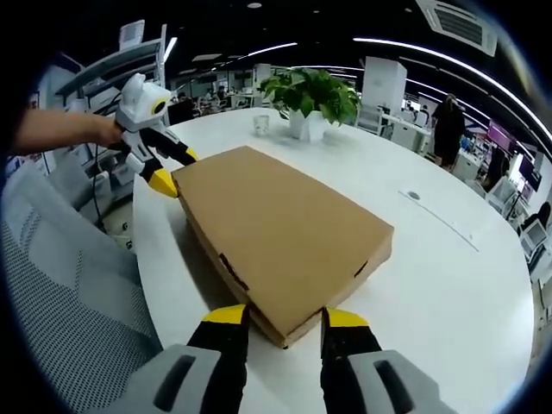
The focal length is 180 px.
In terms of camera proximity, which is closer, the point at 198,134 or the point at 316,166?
the point at 316,166

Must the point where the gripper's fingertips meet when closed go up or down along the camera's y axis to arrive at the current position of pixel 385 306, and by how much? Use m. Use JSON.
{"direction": "down", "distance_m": 0.056}

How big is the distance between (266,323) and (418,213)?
422 millimetres

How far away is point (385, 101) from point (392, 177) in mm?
5208

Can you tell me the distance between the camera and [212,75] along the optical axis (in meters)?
4.456

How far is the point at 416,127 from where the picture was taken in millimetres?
2217

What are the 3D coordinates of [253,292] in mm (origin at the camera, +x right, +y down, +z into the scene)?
(-19, 45, 109)

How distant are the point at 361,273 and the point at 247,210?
116 mm

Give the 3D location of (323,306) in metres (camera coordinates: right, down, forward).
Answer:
(0.025, 0.053, 0.103)

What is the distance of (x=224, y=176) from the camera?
0.761ft

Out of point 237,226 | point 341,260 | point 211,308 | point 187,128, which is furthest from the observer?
point 187,128

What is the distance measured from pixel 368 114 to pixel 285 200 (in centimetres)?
333.7

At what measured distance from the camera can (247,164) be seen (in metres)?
0.258

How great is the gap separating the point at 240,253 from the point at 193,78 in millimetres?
7097

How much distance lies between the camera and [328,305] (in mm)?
106

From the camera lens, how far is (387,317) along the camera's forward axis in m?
0.180

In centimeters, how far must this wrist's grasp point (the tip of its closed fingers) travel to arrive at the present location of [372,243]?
7.5

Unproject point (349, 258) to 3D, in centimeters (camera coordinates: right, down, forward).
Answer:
(5.0, 2.8, 13.0)

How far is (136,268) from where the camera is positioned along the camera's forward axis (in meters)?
0.226

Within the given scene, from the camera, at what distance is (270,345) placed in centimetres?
16.3

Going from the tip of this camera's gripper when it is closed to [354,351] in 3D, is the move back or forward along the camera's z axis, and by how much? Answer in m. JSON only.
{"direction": "back", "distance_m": 0.069}

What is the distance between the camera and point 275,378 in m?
0.134

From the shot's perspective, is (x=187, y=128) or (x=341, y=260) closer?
(x=341, y=260)

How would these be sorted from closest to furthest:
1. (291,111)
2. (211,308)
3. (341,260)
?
(341,260)
(211,308)
(291,111)

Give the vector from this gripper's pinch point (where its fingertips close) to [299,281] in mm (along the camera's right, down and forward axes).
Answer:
(0, -16, -12)

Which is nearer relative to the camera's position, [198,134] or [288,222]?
[288,222]

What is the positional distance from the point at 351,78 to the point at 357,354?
6741 mm
